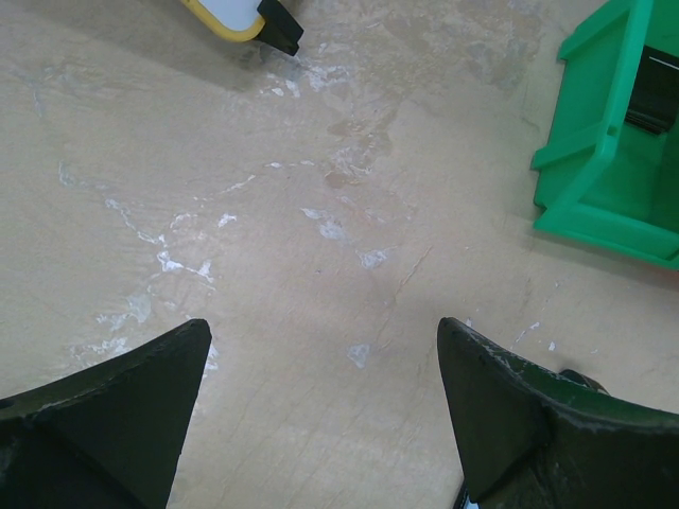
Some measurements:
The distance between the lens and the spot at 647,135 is 331 millimeters.
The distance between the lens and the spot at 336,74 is 300 millimeters.
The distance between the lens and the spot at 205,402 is 284 millimeters.
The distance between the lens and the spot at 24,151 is 272 millimeters.
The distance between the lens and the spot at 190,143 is 286 millimeters.
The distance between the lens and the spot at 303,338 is 293 millimeters.
